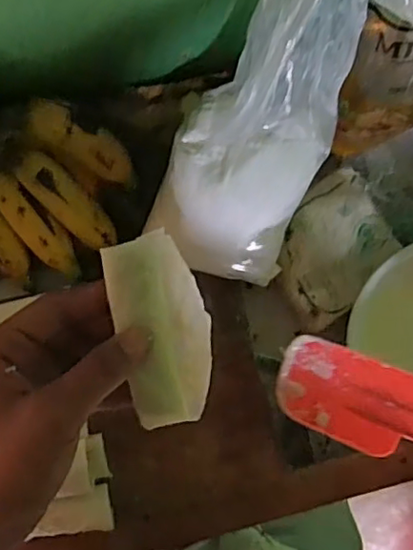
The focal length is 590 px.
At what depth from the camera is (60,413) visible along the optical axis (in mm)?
268

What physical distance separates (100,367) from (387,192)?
31.2cm

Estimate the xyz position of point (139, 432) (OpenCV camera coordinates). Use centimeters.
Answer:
(-5.2, 12.4, 45.3)

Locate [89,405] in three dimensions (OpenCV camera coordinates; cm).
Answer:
(-5.6, 6.3, 27.5)

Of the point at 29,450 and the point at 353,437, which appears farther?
the point at 353,437

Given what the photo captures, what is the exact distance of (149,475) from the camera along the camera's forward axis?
1.521 ft

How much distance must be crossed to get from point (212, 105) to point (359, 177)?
0.489 feet

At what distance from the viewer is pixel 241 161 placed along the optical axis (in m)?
0.379

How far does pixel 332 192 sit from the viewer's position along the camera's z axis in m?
0.476

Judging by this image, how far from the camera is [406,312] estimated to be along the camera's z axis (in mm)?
491

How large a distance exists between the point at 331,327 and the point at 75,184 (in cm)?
23.6

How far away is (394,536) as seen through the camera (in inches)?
57.18

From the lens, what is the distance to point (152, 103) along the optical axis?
474 millimetres

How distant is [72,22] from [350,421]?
0.873ft

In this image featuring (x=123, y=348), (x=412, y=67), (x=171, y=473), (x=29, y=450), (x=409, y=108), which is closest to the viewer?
(x=29, y=450)

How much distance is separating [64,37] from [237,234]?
163 mm

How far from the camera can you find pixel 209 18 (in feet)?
1.259

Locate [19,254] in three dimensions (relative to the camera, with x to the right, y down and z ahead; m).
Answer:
(-0.141, -0.015, 0.439)

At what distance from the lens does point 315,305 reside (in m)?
0.494

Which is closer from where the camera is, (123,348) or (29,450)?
(29,450)

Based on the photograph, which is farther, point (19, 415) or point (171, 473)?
point (171, 473)

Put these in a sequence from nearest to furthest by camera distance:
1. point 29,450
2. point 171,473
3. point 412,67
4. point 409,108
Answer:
point 29,450, point 412,67, point 409,108, point 171,473

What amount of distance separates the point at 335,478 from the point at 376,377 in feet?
0.755
